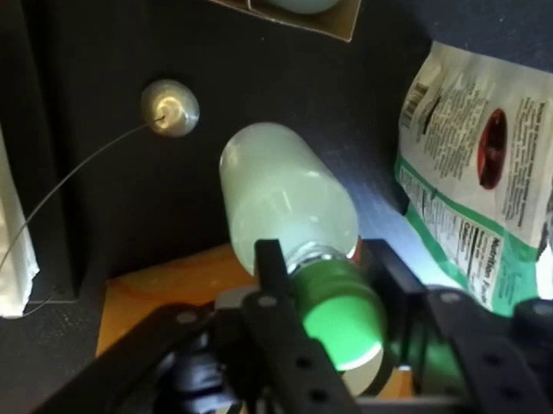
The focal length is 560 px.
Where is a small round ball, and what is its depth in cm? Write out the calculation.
Position in the image: (170, 107)
Endpoints: (142, 108), (198, 108)
Span in the image = 198 - 142 = 56 px
Real span ~ 3.8 cm
Distance = focal length * real span / span in the image = 560 * 3.8 / 56 = 38.0 cm
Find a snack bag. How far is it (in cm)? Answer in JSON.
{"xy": [488, 165], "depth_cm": 30.5}
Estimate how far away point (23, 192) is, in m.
0.379
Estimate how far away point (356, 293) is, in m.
0.146
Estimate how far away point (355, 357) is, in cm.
14.6
